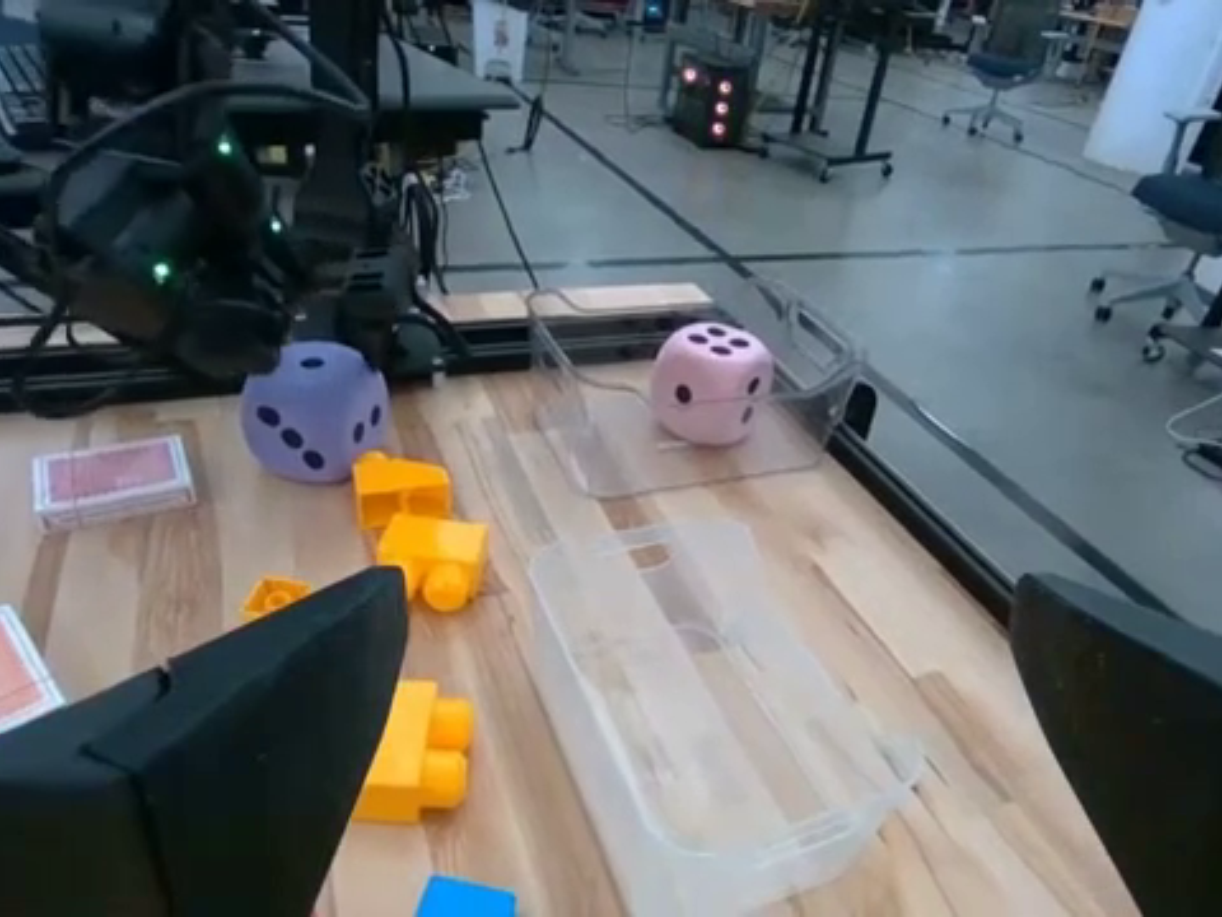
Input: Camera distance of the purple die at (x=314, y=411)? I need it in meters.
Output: 0.582 m
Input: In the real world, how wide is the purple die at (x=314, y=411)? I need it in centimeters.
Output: 10.5 cm
